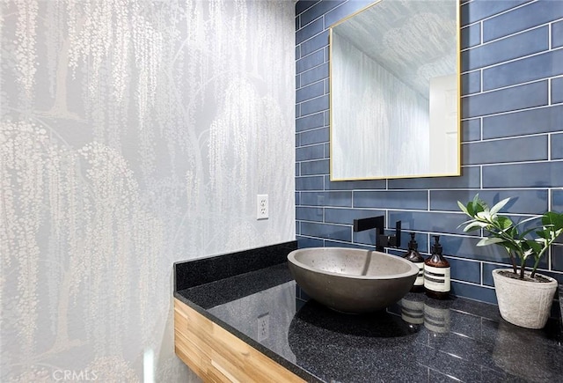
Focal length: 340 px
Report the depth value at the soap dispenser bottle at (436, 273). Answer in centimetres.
102.0 cm
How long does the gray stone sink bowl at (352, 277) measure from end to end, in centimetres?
33.7 cm
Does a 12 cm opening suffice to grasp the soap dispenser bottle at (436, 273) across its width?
yep
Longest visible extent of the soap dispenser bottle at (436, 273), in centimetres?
19.3 cm
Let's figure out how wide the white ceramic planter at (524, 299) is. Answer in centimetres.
15.1 cm
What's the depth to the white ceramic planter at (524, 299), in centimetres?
83.6 cm
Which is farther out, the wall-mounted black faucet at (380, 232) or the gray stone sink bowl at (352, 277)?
the wall-mounted black faucet
